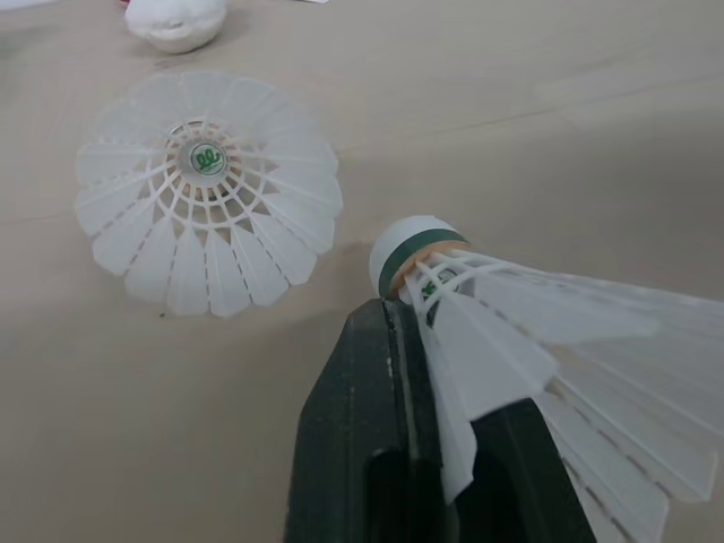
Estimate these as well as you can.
Prompt: will need to grip the loose shuttlecock, how wide is it
[cm] Just the number.
Response: 7.0

Prompt: What's the z-distance of the loose shuttlecock from the camera? [cm] Just the number.
Response: 13.6

Prompt: depth from camera for the small round green sticker
[cm] Just the number.
Response: 13.6

